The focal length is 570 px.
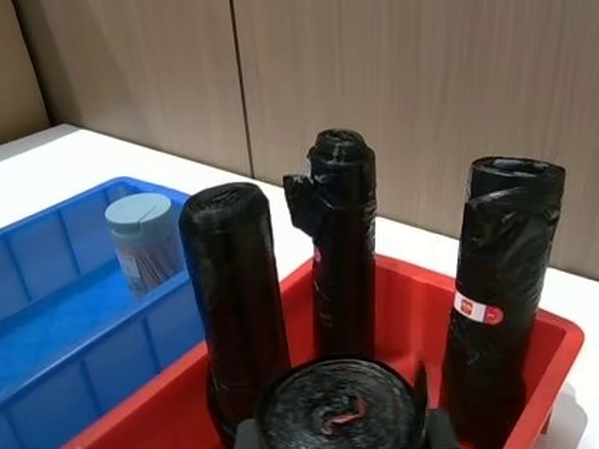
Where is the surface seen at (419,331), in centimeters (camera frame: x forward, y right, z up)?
(37.5, 8.1, -7.2)

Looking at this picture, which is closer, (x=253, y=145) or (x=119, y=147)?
(x=253, y=145)

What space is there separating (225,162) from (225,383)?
1.426 ft

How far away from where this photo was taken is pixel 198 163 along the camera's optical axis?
72.3cm

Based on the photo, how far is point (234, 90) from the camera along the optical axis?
0.63m

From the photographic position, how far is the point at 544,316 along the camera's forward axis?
1.045ft

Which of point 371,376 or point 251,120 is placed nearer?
point 371,376

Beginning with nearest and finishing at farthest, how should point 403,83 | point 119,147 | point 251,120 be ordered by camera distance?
point 403,83 < point 251,120 < point 119,147

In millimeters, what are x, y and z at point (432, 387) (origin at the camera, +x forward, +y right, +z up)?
(364, 87, -107)

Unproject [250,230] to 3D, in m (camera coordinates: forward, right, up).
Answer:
(0.253, -0.021, -0.003)

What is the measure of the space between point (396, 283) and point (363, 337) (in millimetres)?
42

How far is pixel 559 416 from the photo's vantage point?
1.125ft

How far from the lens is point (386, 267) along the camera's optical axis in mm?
373

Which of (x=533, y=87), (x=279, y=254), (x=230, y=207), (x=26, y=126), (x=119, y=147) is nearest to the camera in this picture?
(x=230, y=207)

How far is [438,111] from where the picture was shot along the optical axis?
0.49 metres

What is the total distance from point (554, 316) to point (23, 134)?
78.5 cm

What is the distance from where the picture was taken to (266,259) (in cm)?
26.5

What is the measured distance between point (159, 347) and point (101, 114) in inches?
20.66

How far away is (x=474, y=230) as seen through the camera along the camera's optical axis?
10.78 inches

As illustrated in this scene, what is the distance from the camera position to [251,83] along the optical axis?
24.04 inches

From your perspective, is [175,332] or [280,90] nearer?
[175,332]

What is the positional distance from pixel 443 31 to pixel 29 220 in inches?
14.21

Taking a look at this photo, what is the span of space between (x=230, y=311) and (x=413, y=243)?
0.994ft
